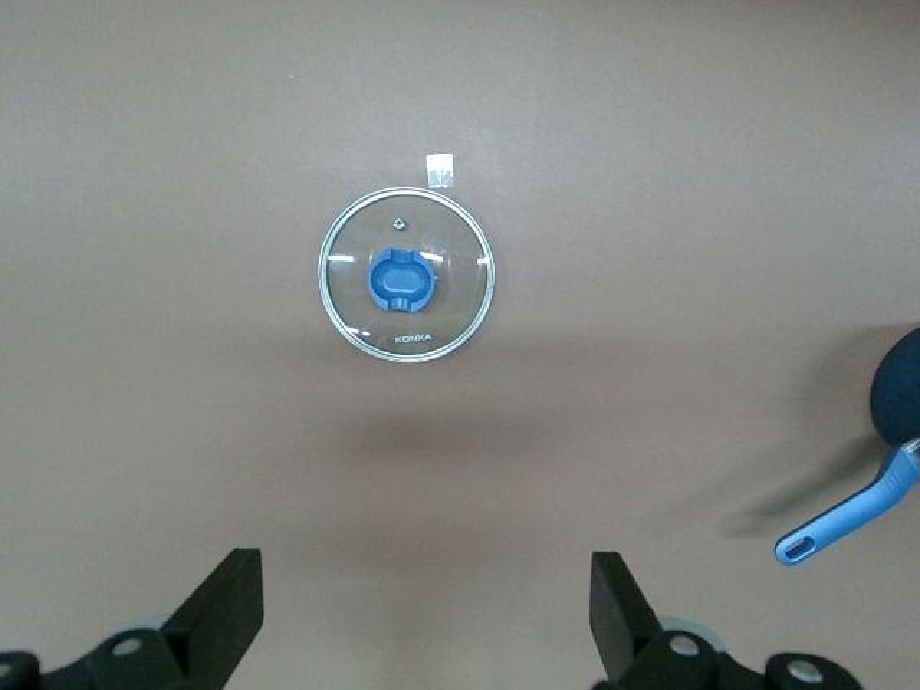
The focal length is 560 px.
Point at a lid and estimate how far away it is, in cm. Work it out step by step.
Pixel: (407, 266)
Edge pixels: (319, 274), (493, 274)
Size in pixels = 493 - 319 = 174 px
Actual size ≈ 17.0 cm
Depth = focal length × actual size / size in pixels = 560 × 17.0 / 174 = 54.7 cm
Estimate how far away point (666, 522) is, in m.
0.61
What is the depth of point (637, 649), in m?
0.11
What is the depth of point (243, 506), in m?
0.60
